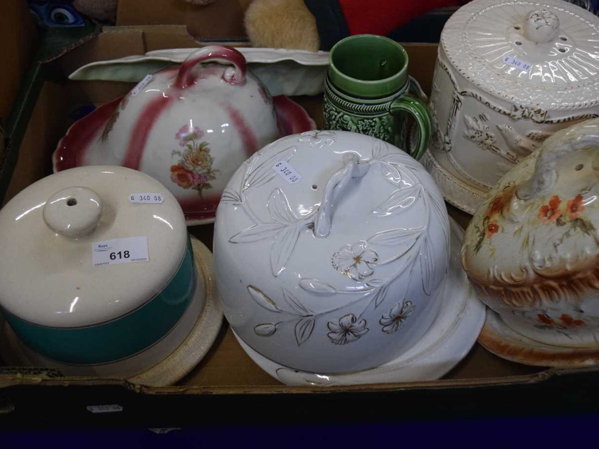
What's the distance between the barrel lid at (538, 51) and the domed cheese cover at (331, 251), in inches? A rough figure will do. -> 12 in
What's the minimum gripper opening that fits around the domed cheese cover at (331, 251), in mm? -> 212 mm
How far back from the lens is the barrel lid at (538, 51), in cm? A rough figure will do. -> 85 cm
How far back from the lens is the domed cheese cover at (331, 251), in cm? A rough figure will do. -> 74 cm
